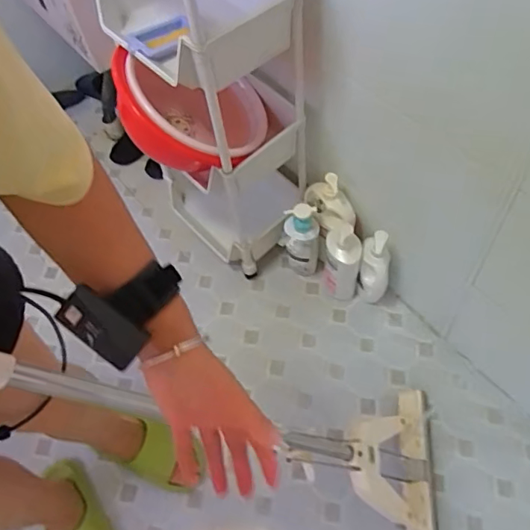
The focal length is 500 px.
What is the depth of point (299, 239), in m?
1.14
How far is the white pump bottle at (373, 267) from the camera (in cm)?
115.1
